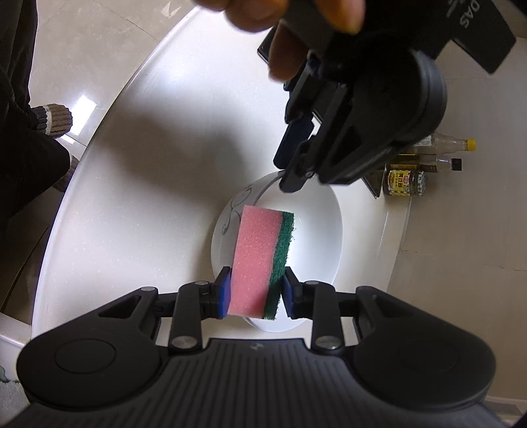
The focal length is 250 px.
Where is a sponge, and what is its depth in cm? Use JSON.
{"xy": [260, 260], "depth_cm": 13.2}
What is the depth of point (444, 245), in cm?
46.7
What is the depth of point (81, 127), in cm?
73.2
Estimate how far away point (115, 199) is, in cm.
18.7
